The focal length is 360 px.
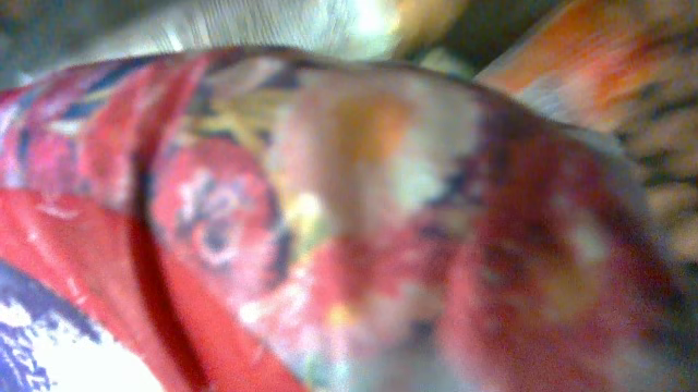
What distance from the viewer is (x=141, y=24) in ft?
0.573

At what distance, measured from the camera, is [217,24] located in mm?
174

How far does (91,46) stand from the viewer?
0.585 feet

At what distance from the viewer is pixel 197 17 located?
0.567 feet

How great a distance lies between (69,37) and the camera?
0.577 feet
